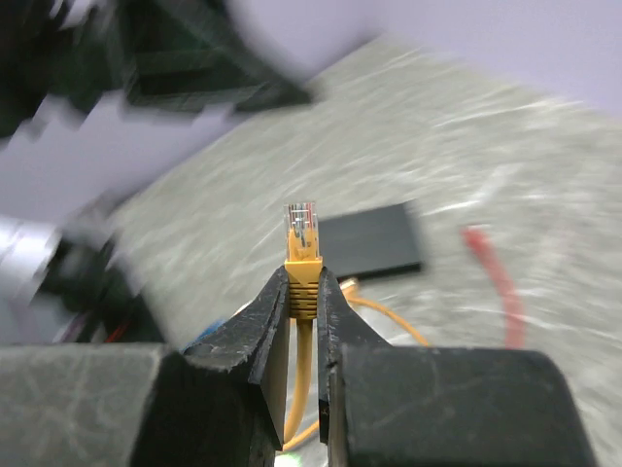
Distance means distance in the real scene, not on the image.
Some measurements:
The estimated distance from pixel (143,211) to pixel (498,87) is 678 mm.
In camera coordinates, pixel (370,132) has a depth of 679 mm.
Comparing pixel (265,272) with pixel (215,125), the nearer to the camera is pixel (265,272).
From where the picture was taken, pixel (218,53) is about 209 mm away.
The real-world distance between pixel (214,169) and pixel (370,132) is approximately 299 mm.
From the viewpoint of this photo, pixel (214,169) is 725 mm away.
